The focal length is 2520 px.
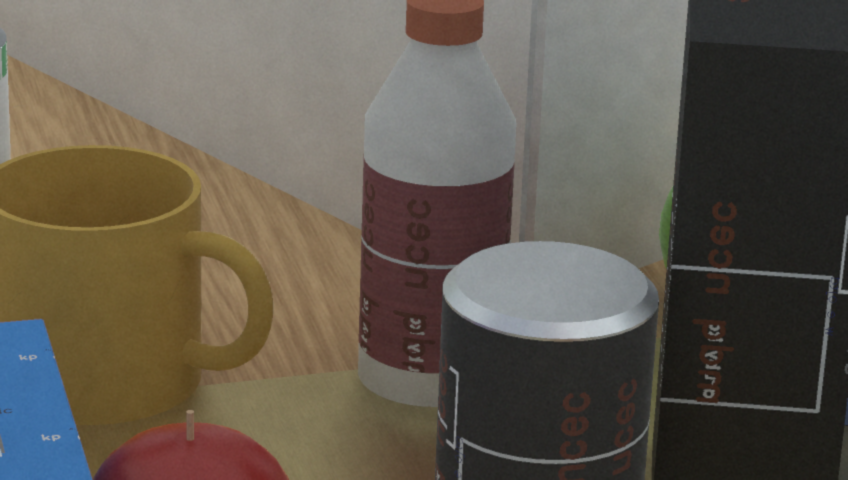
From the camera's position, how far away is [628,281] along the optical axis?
2.832ft

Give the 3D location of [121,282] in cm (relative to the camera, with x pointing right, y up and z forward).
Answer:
(-11.6, -1.6, 96.5)

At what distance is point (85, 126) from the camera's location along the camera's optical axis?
128.2cm

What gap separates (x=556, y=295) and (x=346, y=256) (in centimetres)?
30.7

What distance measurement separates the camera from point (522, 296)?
33.43 inches

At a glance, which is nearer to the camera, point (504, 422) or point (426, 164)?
point (504, 422)

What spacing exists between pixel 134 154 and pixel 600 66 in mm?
205

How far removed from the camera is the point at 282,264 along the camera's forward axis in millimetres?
1137

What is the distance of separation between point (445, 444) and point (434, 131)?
0.146 meters

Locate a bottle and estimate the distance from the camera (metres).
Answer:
(428, 192), 0.973 metres

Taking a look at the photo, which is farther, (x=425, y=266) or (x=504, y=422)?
(x=425, y=266)

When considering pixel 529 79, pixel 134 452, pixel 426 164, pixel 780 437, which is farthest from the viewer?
pixel 529 79

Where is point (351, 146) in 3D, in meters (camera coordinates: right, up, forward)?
(-0.034, 0.043, 1.165)

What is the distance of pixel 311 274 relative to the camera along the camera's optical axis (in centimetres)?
112.8

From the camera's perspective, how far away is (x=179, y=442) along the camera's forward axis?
32.85 inches

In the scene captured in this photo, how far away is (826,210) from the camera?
87.0 cm

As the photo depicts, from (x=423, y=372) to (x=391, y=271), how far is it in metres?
0.044

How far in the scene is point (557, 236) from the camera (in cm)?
110.0
